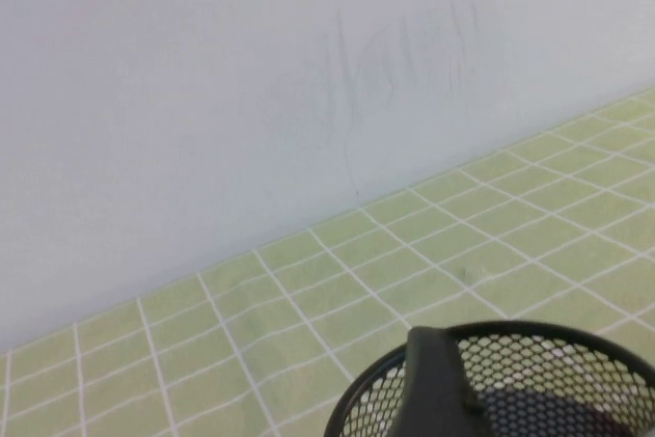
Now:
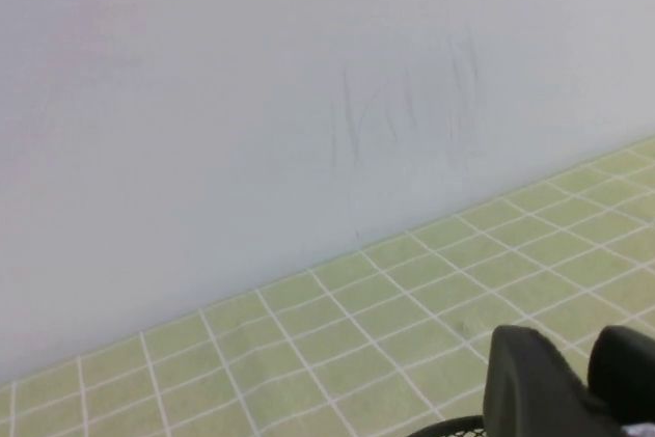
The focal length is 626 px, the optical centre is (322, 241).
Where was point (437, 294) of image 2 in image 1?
[438, 245]
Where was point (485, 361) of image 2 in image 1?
[487, 305]
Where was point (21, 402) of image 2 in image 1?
[16, 369]
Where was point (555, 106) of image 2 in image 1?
[557, 53]
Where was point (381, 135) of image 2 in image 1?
[376, 87]
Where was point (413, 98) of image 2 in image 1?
[408, 47]
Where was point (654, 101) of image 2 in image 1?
out of view
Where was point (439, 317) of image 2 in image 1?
[441, 266]
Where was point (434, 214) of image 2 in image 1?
[435, 169]
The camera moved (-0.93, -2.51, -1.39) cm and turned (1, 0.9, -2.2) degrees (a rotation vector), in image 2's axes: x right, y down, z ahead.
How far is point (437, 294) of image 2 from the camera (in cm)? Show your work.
In image 1: (438, 245)
Lens distortion: small
Corrected for the turn = (438, 245) rotated by (-1, -0.9, 2.2) degrees = (427, 260)
Shift in y = 260 - 294 = -34 px
Pixels from centre = 260 - 241 = 19 px
Depth = (focal length · move down - pixels from centre · move ahead) / shift = (626 · (-2.51) - 19 · (-1.39)) / (-34) = (-1571.26 - (-26.41)) / (-34) = -1544.85 / (-34) = 45.4 cm
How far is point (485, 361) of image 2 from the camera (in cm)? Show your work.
In image 1: (487, 305)
Lens distortion: small
Corrected for the turn = (487, 305) rotated by (-1, -0.9, 2.2) degrees = (474, 322)
Shift in y = 322 - 361 = -39 px
Pixels from centre = 322 - 241 = 81 px
Depth = (focal length · move down - pixels from centre · move ahead) / shift = (626 · (-2.51) - 81 · (-1.39)) / (-39) = (-1571.26 - (-112.59)) / (-39) = -1458.67 / (-39) = 37.4 cm
